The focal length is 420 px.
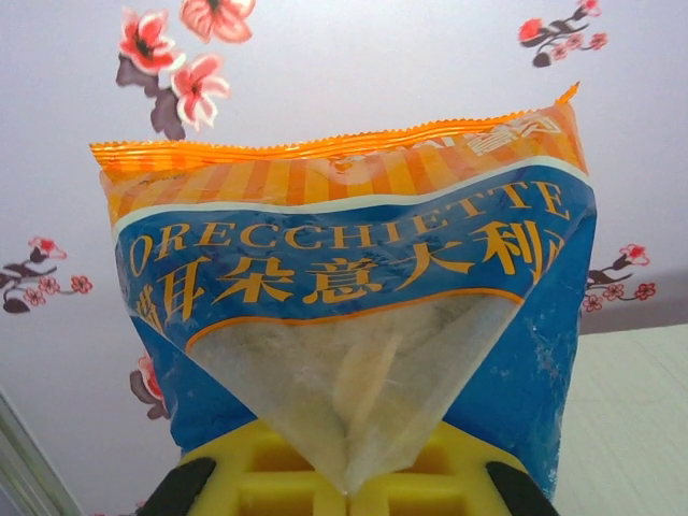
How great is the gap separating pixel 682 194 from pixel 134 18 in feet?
1.622

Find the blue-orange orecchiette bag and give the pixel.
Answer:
[324,270]

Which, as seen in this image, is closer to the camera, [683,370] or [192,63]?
[683,370]

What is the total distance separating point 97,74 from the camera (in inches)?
13.19

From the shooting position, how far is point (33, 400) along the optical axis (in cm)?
47.2

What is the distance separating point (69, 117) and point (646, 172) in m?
0.505

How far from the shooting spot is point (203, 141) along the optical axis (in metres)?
0.359

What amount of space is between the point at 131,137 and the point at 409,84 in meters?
0.237

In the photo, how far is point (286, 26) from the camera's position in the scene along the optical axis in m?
0.326

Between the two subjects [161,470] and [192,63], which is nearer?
[192,63]

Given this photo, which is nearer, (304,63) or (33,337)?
(304,63)

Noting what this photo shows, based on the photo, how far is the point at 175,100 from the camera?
346mm

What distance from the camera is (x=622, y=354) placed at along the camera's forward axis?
9.79 inches

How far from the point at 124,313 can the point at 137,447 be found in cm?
19.1

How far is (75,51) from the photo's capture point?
327 mm

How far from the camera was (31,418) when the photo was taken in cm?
48.4

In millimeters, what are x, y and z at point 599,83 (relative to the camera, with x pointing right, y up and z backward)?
(212, 145, -347)

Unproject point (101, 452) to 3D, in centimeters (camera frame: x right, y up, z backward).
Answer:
(-29.4, -23.6, -50.8)
